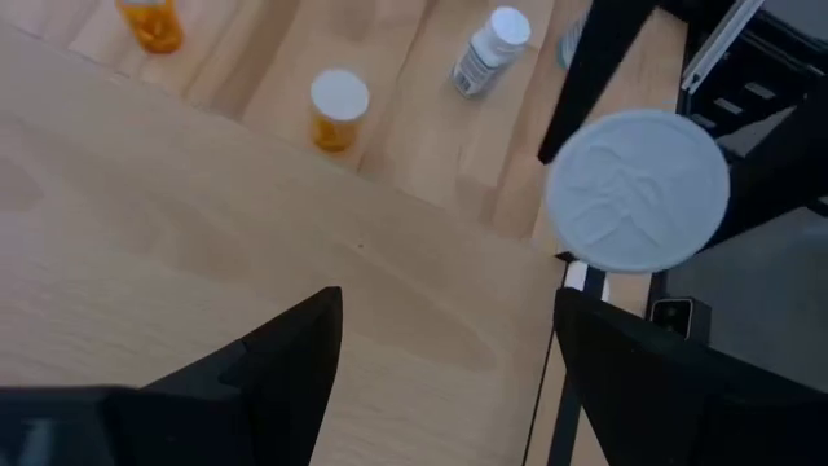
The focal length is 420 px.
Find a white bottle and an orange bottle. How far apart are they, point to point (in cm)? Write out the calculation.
White bottle: at (498, 40), depth ≈ 37.0 cm
Orange bottle: at (164, 43), depth ≈ 35.5 cm
Gap across the image ≈ 28.8 cm
Depth gap = 37.0 − 35.5 = 1.5 cm
Distance = √(gap across the image² + depth gap²) = √(28.8² + 1.5²) = 28.8 cm
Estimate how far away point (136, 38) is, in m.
0.354
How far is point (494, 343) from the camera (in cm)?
23.2
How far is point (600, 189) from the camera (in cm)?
10.0
